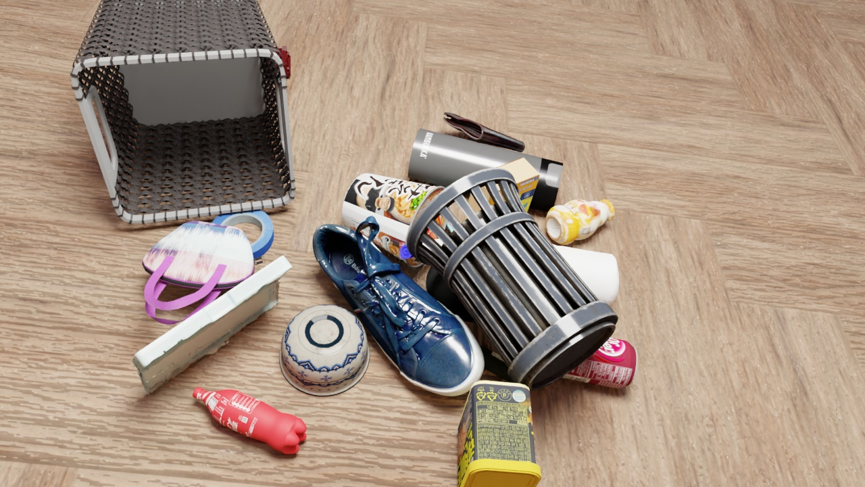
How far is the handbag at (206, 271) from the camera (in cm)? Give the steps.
Edge pixels: (145, 310), (249, 240)
Real size ~ 15.8 cm
Size in pixels = sqrt((249 - 145)**2 + (310 - 240)**2) = 125 px
Focal length ~ 620 px
Distance from the camera = focal length * real size / size in pixels = 620 * 15.8 / 125 = 78.4 cm
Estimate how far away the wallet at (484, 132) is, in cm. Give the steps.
Edge pixels: (443, 117), (522, 151)
Real size ~ 14.5 cm
Size in pixels = sqrt((522 - 443)**2 + (151 - 117)**2) = 86 px
Distance from the camera = focal length * real size / size in pixels = 620 * 14.5 / 86 = 104.5 cm
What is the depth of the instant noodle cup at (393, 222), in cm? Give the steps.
Edge pixels: (359, 175), (421, 265)
Real size ~ 15.9 cm
Size in pixels = sqrt((421 - 359)**2 + (265 - 175)**2) = 109 px
Distance from the camera = focal length * real size / size in pixels = 620 * 15.9 / 109 = 90.4 cm
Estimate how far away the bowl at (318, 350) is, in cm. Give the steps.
Edge pixels: (324, 304), (324, 396)
Real size ~ 11.5 cm
Size in pixels = 396 - 304 = 92 px
Distance from the camera = focal length * real size / size in pixels = 620 * 11.5 / 92 = 77.5 cm
